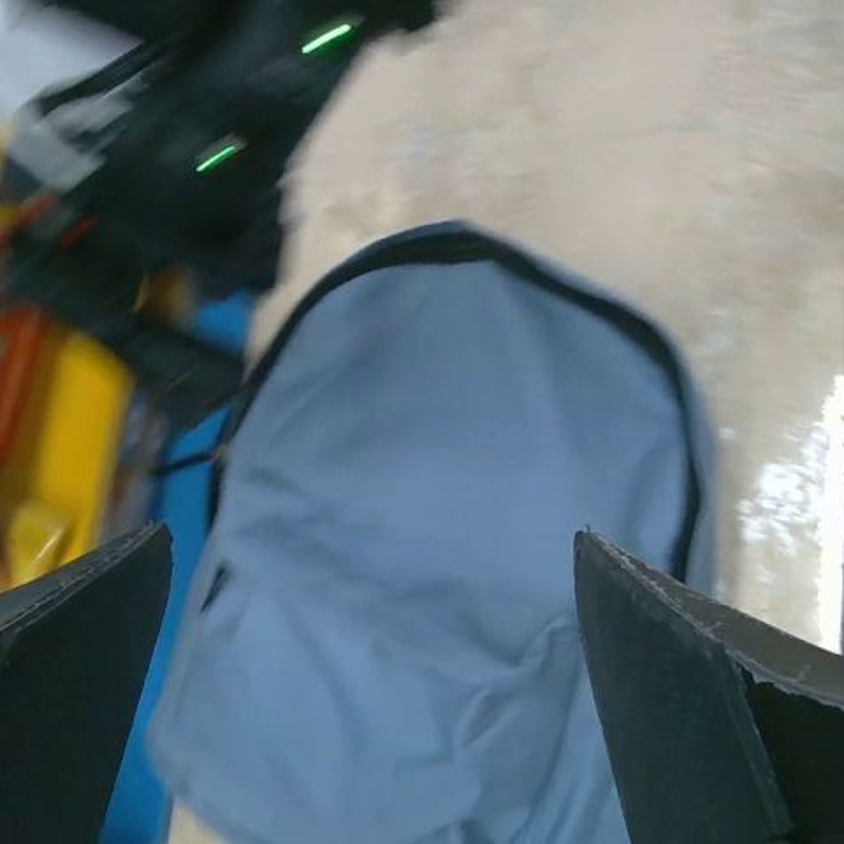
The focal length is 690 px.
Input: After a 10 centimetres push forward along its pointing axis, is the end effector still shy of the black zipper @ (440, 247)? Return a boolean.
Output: true
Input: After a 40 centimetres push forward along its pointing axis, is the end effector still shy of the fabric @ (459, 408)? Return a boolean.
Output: false
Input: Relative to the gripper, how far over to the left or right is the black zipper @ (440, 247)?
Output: Something like 32 millimetres right.
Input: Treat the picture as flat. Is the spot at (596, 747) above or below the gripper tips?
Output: In the picture, the spot at (596, 747) is below the gripper tips.
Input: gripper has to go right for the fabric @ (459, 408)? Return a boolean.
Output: true
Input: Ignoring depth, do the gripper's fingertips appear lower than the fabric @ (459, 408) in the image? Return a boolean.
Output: True.
